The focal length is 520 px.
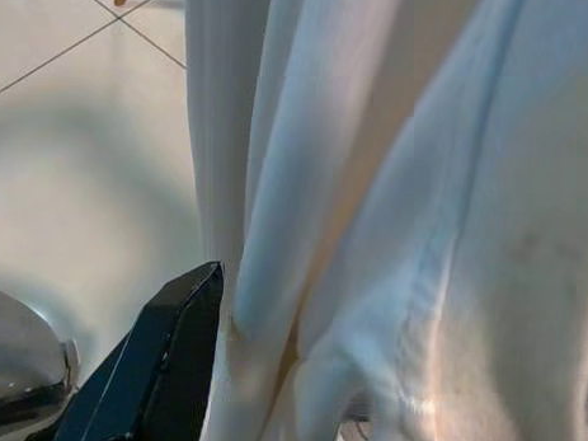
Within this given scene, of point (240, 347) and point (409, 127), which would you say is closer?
point (409, 127)

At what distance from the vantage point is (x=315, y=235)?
89mm

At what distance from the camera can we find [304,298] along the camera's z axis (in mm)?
96

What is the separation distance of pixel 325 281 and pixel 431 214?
0.093 ft

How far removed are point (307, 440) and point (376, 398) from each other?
0.042 metres

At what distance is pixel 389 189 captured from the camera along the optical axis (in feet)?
0.244

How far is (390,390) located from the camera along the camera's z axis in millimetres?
71

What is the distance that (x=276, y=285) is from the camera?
0.324 ft

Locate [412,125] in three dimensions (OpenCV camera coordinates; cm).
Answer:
(1.7, -1.4, 7.2)

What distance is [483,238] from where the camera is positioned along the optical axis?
0.205 ft

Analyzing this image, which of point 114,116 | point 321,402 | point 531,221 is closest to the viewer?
point 531,221

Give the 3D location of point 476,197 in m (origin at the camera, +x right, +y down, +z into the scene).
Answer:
(0.023, -0.003, 0.062)

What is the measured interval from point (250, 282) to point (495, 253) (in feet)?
0.176

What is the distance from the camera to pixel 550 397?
66 millimetres

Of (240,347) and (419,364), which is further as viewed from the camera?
(240,347)

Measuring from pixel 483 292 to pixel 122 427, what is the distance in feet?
0.162

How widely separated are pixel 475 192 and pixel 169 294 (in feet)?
0.183

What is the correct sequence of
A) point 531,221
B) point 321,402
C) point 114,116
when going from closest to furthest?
point 531,221 < point 321,402 < point 114,116

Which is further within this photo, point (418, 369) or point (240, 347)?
point (240, 347)

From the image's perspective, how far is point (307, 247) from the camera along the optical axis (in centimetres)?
9.1

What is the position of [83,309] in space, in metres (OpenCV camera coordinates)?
(-0.316, 0.133, 0.797)

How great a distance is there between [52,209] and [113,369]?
87.8cm

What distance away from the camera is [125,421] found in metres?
0.068
